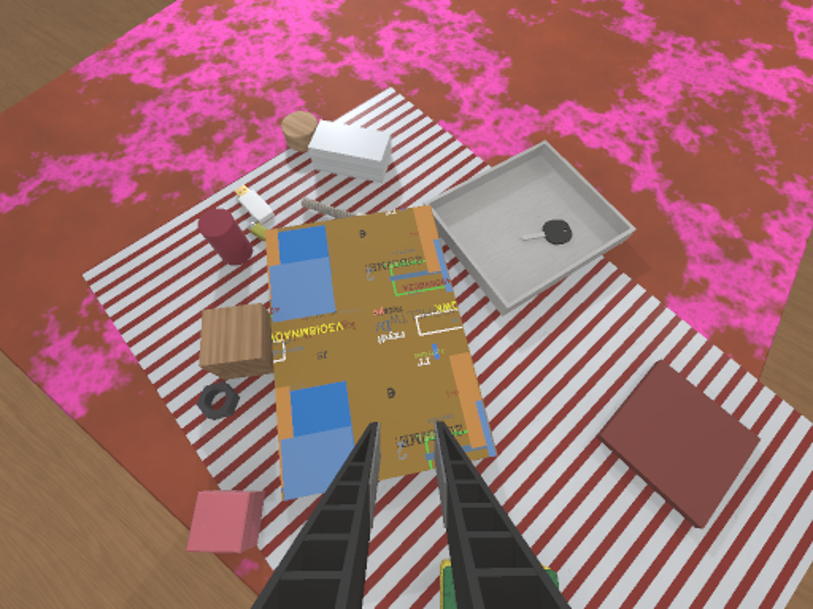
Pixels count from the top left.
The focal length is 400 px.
What's the move from fingertips to the bolt near column 326, row 208, per gripper axis (cm)? No need to be exact. -> Left by 8 cm; up by 10 cm; forward by 28 cm.
would 10 cm of forward travel leave the gripper short of the tile near column 678, row 443 -> Yep.
Which direction, left or right, aligns the end effector with the tray near column 520, row 211? -> Right.
How far do I shift left or right to line up with the book near column 367, row 348 (cm)? No need to be exact. -> Left by 3 cm.
I want to know how far the block near column 237, row 341 is from the camera. Report lengths in cm. No need to be exact. -> 30 cm.
Starting from the current fingertip position, how should the arm move in the gripper frame to reach the cylinder near column 224, row 237 (cm)? No need to be exact. -> Left by 15 cm; up by 7 cm; forward by 22 cm.
Guess how far the block near column 226, row 520 is from the lens. Report lengths in cm. No need to be exact. -> 26 cm.
